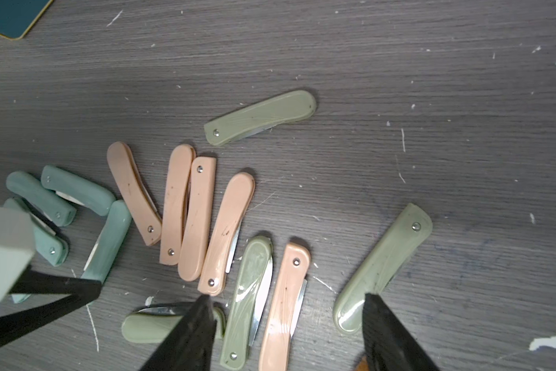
> Q: in the gripper's frame, how should the end effector translate to align with the peach knife near x=284, y=311? A rough figure will do.
1 centimeter to the left; 10 centimeters down
> Teleop check — nudging the hand 4 centimeters forward, would it still be short of the olive knife near x=249, y=298? Return a boolean.
true
> Along the approach axis only, how far from the fingertips to the peach knife near x=284, y=311? A rough figure will do.
7 centimeters
> Tell me the sideways offset of the olive knife near x=249, y=298 relative to the end effector. A rough figure will do.
4 centimeters to the left
